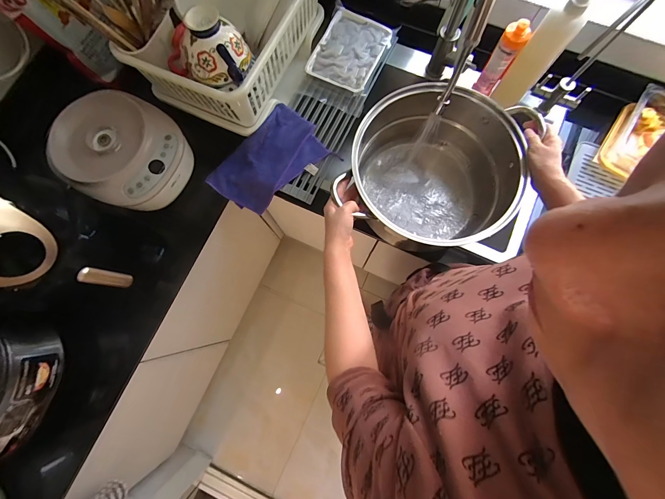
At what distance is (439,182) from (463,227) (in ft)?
0.396

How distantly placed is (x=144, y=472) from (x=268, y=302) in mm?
767

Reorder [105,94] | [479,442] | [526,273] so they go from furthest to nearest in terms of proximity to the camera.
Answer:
[105,94] → [526,273] → [479,442]

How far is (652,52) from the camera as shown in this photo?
643 mm

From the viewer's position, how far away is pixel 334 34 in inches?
29.69

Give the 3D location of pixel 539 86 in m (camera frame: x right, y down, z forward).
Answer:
(0.482, -0.380, 0.694)

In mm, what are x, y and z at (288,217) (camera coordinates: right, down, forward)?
(-193, -139, 1299)

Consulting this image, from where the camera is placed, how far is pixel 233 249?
1298 millimetres

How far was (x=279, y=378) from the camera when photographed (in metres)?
1.305

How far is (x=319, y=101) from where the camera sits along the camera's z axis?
744 mm

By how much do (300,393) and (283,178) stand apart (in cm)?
100.5

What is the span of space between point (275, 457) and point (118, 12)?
4.948 feet

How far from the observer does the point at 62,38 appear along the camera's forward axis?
0.654 metres

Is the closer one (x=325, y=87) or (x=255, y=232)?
(x=325, y=87)

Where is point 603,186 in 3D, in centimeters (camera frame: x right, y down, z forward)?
(62.6, -14.6, 68.9)

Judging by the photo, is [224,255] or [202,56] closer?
[202,56]

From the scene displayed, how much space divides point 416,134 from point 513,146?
0.706 feet

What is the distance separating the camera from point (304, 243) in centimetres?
135.9

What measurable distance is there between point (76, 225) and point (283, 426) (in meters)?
1.102

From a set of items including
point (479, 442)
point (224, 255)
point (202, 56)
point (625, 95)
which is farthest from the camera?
point (224, 255)

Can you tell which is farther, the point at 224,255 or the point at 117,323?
the point at 224,255

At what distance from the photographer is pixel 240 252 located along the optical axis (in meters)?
1.312

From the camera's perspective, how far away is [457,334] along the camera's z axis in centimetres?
26.0
